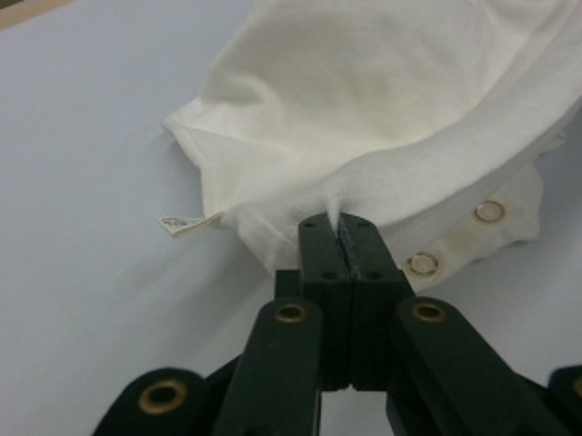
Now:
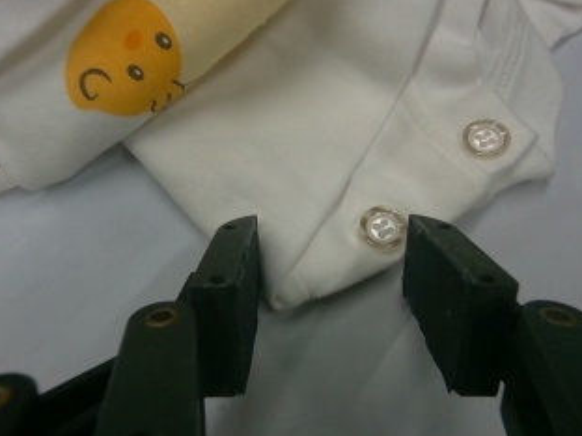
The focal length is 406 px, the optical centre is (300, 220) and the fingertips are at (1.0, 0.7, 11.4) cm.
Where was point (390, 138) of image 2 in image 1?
[425, 210]
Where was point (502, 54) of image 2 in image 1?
[514, 168]
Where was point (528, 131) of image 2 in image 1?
[519, 209]
